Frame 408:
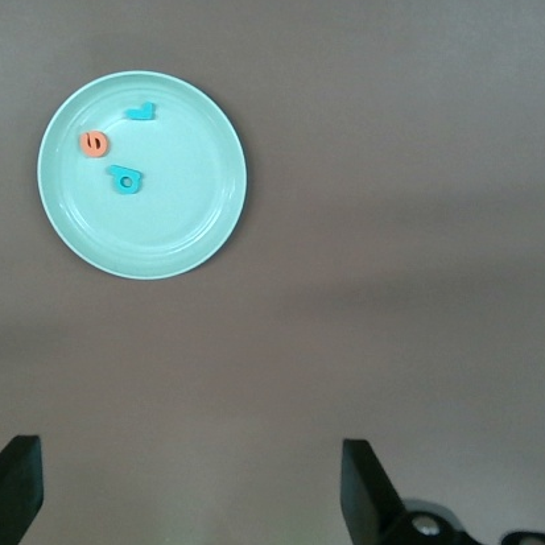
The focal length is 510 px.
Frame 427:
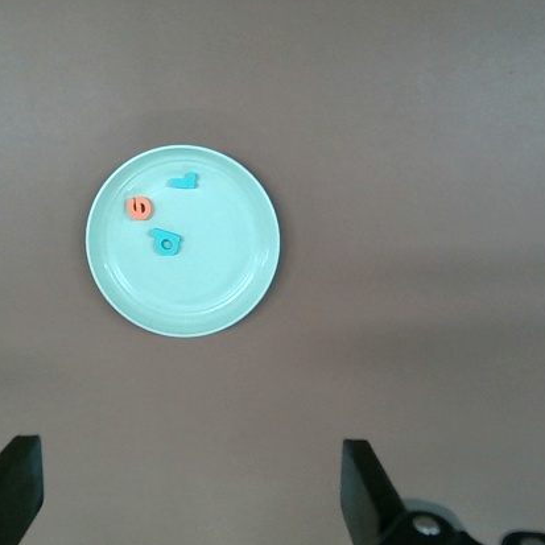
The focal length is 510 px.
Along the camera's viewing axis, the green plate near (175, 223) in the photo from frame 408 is 524 mm out.
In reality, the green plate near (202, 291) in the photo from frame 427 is 200 mm wide.
